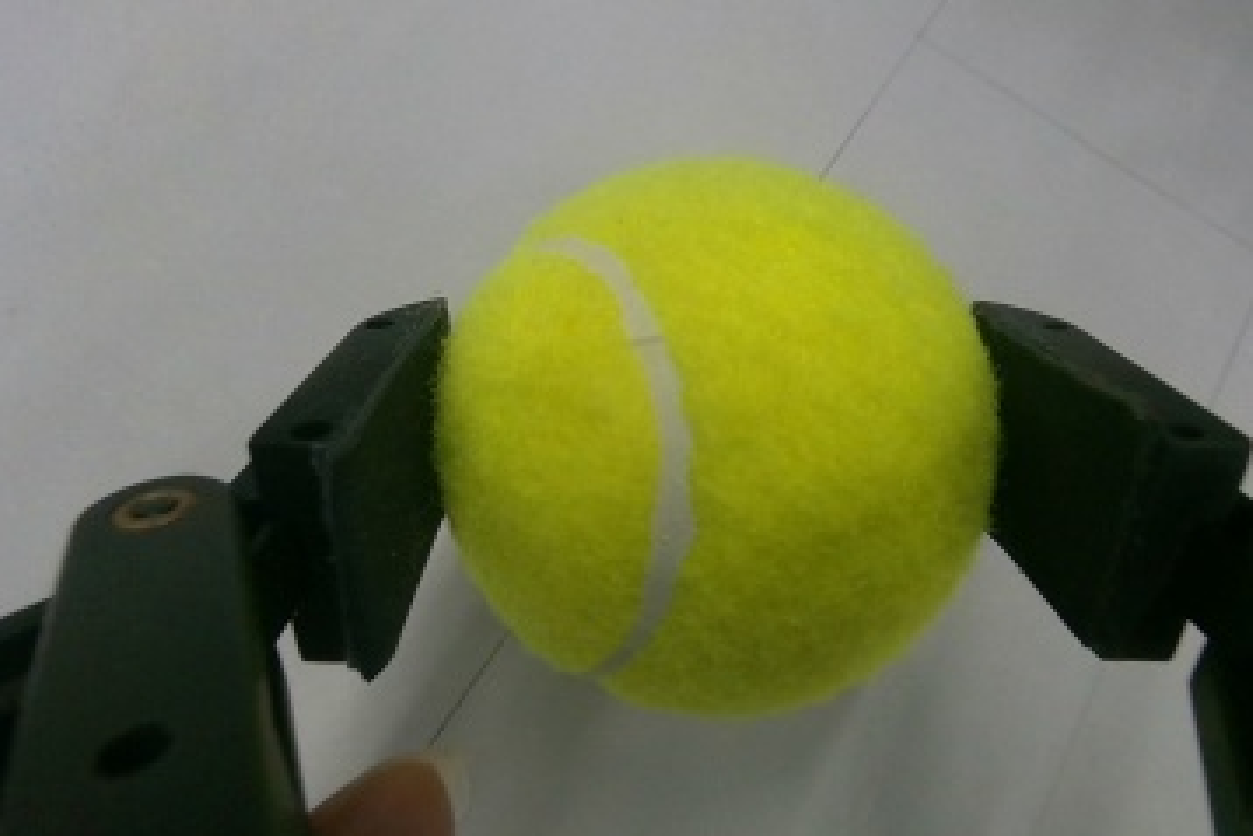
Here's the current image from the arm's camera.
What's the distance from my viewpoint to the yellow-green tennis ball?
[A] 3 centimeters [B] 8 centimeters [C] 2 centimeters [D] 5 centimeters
B
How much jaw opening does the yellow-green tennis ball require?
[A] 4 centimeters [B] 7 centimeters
B
